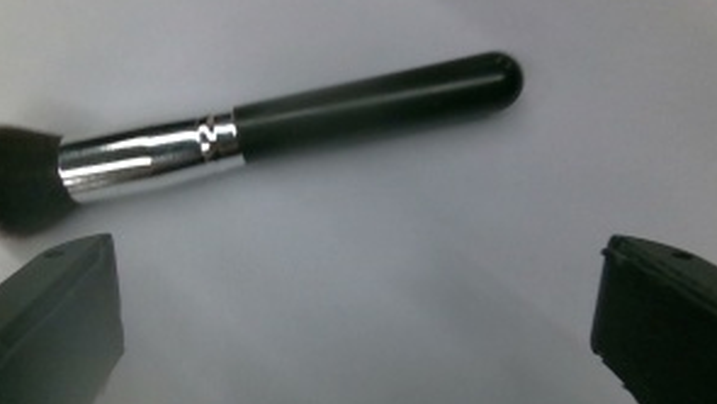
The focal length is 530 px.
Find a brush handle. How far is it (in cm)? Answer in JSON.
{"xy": [453, 91], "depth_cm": 14.1}
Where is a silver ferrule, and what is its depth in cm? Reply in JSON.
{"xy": [149, 156], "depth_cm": 14.7}
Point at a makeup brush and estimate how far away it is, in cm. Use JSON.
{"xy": [30, 176], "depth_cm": 14.3}
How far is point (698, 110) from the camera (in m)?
0.147
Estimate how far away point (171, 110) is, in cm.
16.4
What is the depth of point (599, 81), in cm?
15.0
